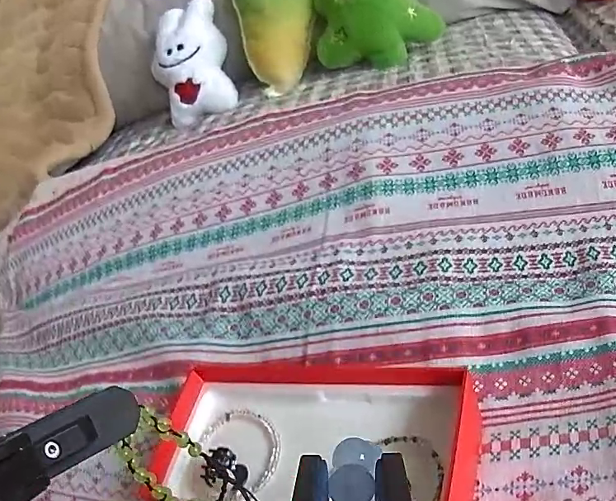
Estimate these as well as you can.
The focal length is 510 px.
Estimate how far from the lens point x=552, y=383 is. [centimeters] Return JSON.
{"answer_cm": 26.8}
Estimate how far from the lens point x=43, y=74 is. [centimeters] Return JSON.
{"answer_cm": 87.5}
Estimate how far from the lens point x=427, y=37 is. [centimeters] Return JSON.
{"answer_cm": 63.9}
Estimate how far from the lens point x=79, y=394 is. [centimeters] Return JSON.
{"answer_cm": 42.8}
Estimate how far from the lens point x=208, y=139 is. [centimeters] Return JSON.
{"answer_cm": 59.5}
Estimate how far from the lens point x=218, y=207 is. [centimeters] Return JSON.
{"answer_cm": 52.9}
